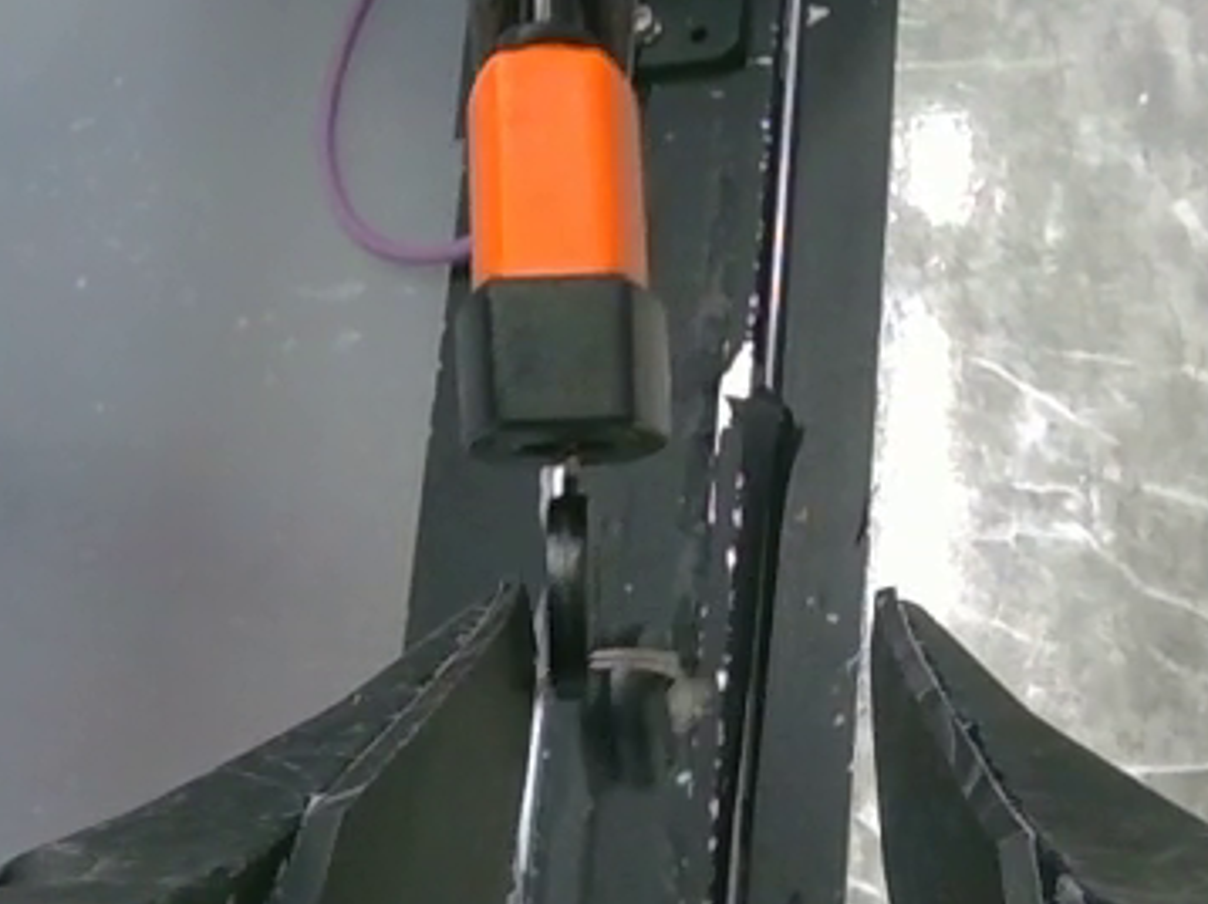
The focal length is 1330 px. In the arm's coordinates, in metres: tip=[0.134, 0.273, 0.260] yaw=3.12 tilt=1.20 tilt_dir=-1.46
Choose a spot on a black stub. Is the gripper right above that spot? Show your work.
Black stub: at (558, 355)
Spot straight below the gripper: (1020, 784)
Error right in the image ≈ -0.007 m
Error up in the image ≈ 0.025 m
Image right, in the arm's axes = (cos(yaw), sin(yaw)) = (cos(3.12), sin(3.12)) = (-1.000, 0.022)
Image up, in the arm's axes = (-sin(yaw), cos(yaw)) = (-0.022, -1.000)
Move = error right * image right + error up * image up = -0.007 * (-1.000, 0.022) + 0.025 * (-0.022, -1.000) = (0.006, -0.025) m
Goal = tip + move = (0.134, 0.273) + (0.006, -0.025) = (0.140, 0.248) m
Distance to move = sqrt(0.006^2 + (-0.025)^2) = 0.026 m
Lined up (within 0.02 m)? 0.026 >= 0.02, so no
